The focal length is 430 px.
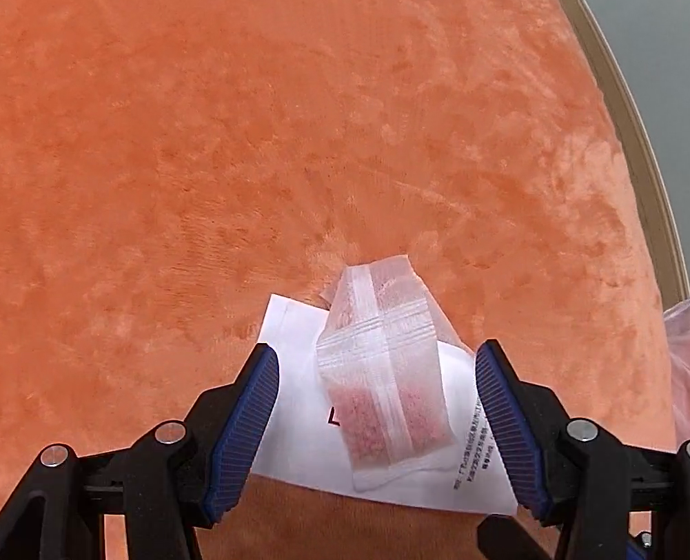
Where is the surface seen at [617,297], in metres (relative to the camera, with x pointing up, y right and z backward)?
(-0.014, 0.156, -0.208)

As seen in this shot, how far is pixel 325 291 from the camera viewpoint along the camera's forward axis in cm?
16.8

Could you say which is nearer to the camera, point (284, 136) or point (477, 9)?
point (284, 136)

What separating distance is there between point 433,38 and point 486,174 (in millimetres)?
98

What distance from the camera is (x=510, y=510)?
14.5 centimetres

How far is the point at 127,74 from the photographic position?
171mm

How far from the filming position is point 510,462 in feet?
0.28

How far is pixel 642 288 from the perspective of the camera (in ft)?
0.72

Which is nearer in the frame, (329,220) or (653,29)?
(329,220)

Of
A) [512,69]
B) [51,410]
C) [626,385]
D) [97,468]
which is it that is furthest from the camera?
[512,69]

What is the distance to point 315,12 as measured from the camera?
210mm

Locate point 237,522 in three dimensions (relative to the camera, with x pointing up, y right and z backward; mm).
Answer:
(-90, -41, -135)

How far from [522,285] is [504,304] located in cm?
1.5

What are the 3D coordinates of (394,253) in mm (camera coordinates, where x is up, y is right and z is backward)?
(11, 21, -179)

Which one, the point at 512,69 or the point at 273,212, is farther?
the point at 512,69

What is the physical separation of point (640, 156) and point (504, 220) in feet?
3.77

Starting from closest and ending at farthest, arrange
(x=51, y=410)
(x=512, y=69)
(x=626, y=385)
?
(x=51, y=410), (x=626, y=385), (x=512, y=69)

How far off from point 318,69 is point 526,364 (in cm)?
17.7

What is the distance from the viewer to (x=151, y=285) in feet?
0.50

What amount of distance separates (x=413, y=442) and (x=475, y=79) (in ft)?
0.67

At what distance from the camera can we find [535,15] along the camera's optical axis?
272 millimetres

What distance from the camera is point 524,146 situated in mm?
219

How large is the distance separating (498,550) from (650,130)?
1.31m
